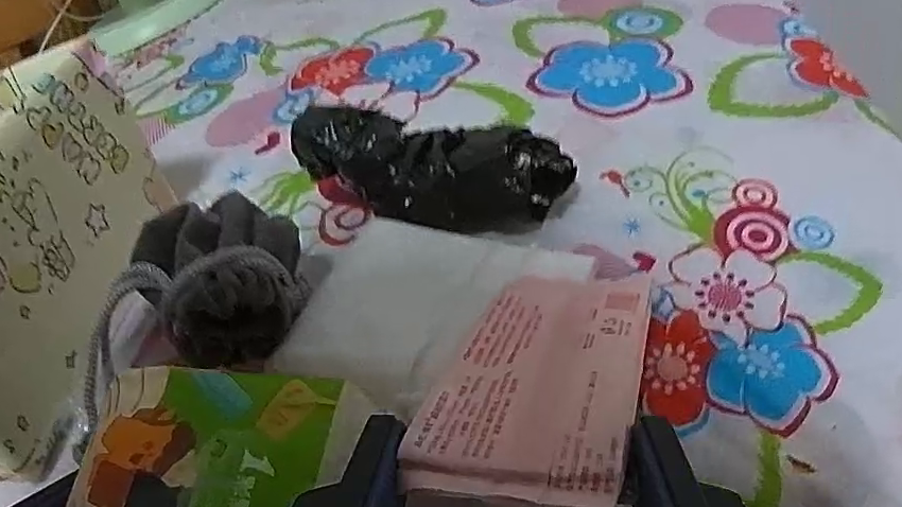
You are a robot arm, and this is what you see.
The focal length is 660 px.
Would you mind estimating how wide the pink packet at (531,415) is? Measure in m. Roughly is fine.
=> 0.04 metres.
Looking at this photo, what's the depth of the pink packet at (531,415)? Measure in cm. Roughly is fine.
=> 12 centimetres.
